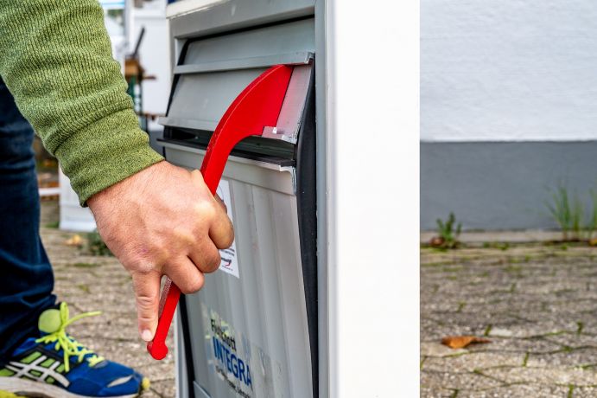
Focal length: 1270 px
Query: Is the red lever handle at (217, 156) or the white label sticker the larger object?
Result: The red lever handle is the larger one.
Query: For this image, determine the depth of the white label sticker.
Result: 139cm from the camera.
